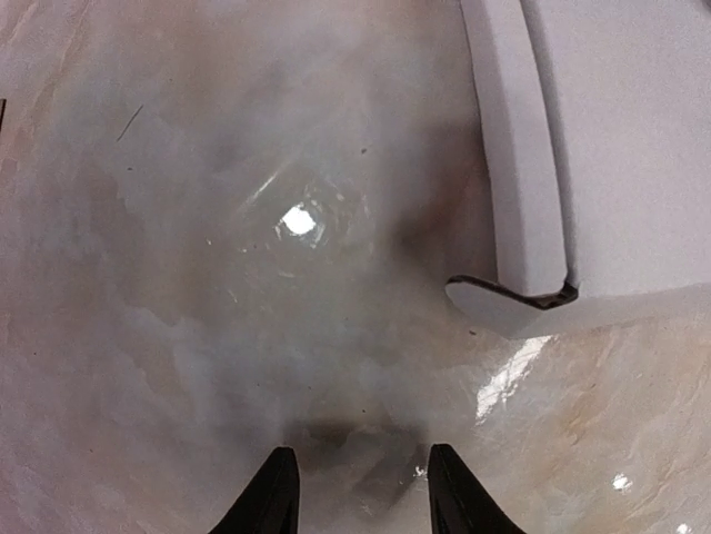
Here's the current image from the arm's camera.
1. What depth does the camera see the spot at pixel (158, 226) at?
0.097 m
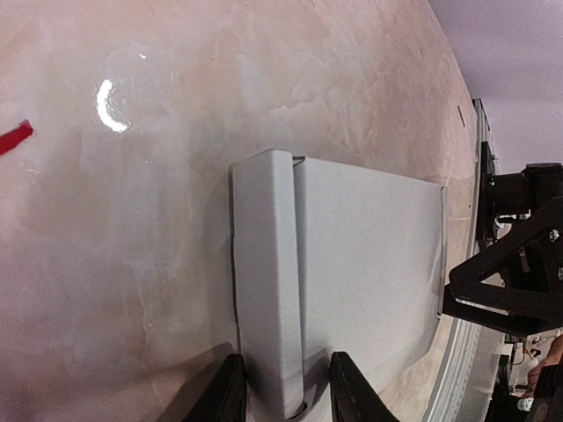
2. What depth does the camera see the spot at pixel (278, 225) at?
0.081 m
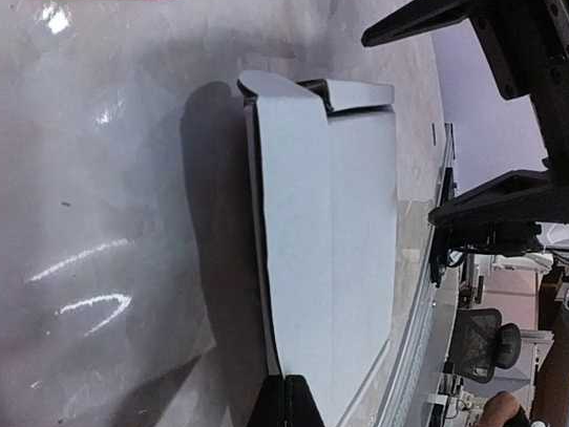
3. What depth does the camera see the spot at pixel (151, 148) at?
0.084 m
